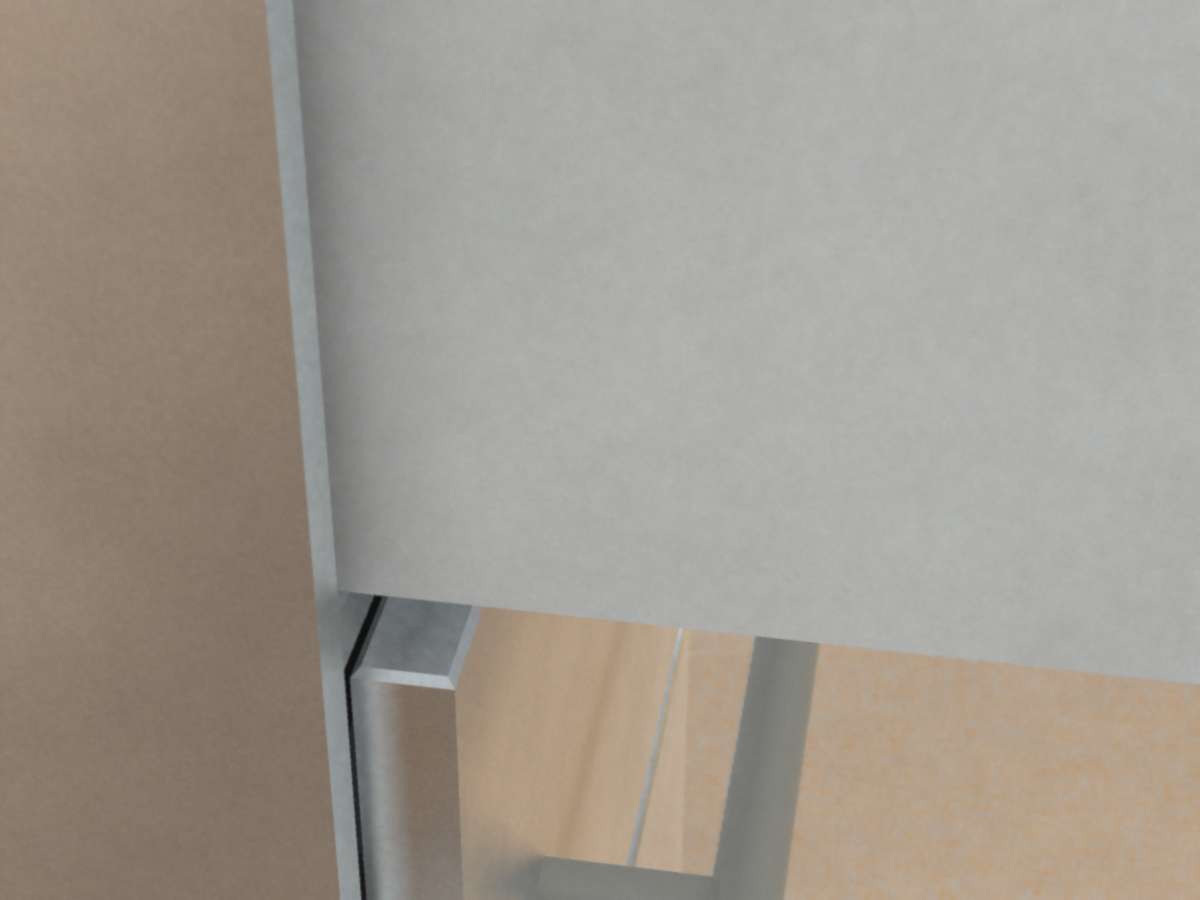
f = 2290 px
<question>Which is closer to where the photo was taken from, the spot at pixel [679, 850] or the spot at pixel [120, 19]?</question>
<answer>spot at pixel [120, 19]</answer>
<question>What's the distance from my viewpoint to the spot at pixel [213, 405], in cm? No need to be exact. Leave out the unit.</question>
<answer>22</answer>
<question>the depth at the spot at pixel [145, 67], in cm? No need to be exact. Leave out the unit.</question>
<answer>20</answer>
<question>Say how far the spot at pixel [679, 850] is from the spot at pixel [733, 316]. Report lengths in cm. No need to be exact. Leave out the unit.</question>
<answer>36</answer>
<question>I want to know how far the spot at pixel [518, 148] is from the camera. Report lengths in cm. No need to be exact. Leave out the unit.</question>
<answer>22</answer>
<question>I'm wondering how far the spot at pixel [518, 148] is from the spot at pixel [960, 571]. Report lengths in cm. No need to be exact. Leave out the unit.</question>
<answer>6</answer>
